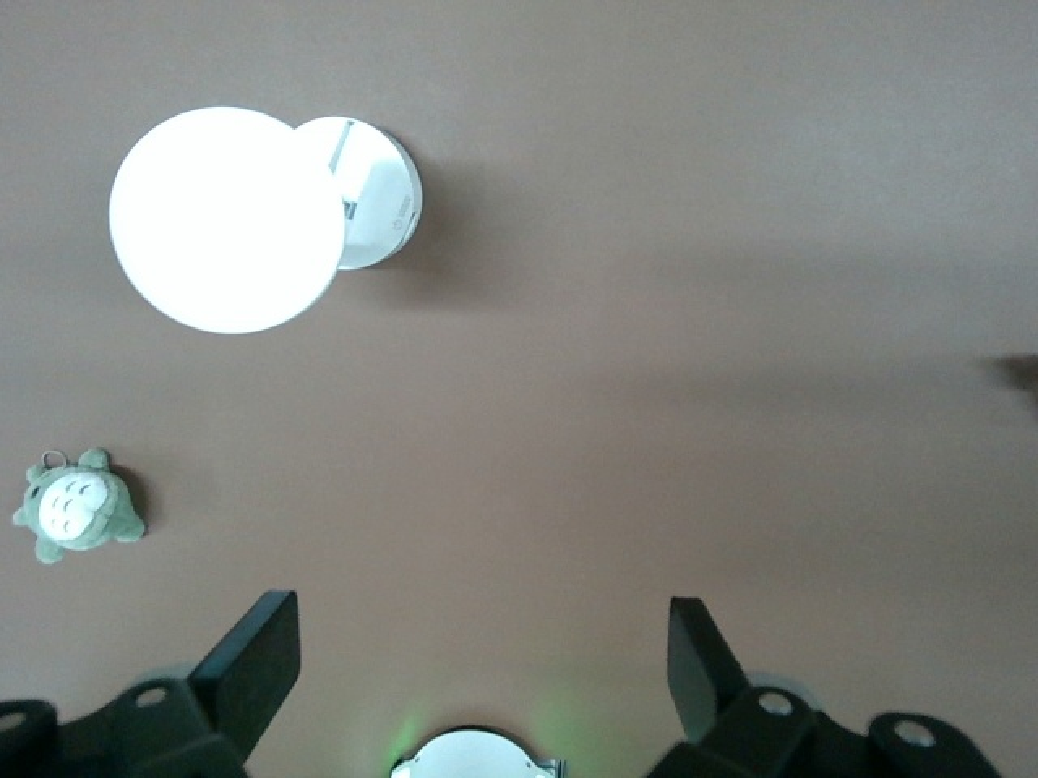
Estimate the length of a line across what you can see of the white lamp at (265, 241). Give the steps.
True span ≈ 10.9 cm
Endpoints: (265, 115), (265, 328)
Apparent span = 328 - 115 = 213 px
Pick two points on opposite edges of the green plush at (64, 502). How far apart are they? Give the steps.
True span ≈ 11.4 cm
Endpoints: (13, 517), (125, 486)
Apparent span = sqrt((125 - 13)^2 + (517 - 486)^2) = 116 px
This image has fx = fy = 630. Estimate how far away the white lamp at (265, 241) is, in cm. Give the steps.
Distance = focal length * true span / apparent span = 630 * 10.9 / 213 = 32.2 cm
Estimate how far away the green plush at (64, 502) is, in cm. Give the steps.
Distance = focal length * true span / apparent span = 630 * 11.4 / 116 = 61.9 cm
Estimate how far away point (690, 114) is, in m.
0.50
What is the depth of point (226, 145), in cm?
31.7
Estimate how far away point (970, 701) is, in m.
0.67
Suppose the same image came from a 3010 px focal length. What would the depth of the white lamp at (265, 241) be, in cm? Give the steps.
Distance = focal length * true span / apparent span = 3010 * 10.9 / 213 = 154.0 cm
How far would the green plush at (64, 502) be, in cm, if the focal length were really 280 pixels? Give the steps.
Distance = focal length * true span / apparent span = 280 * 11.4 / 116 = 27.5 cm
